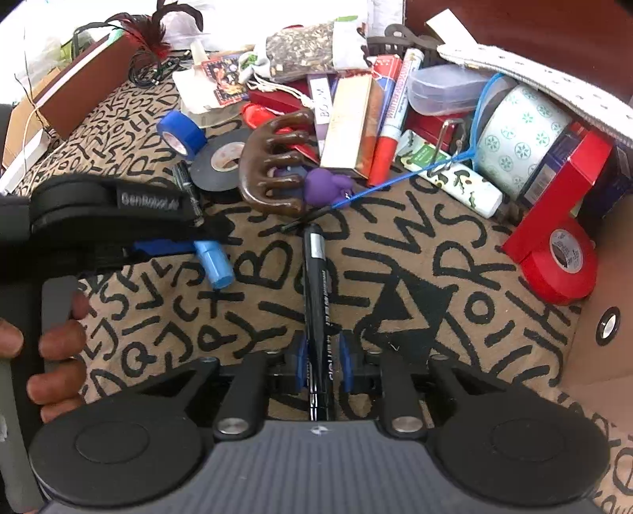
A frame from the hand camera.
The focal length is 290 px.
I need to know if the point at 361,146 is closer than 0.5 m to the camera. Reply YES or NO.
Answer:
YES
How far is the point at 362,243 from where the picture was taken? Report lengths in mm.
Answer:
198 mm
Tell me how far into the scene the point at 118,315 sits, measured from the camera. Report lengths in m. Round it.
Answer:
0.20 m
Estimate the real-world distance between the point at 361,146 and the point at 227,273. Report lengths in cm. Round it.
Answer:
12 cm
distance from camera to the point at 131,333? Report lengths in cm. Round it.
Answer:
19 cm
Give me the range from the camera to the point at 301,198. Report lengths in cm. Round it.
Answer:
20 cm
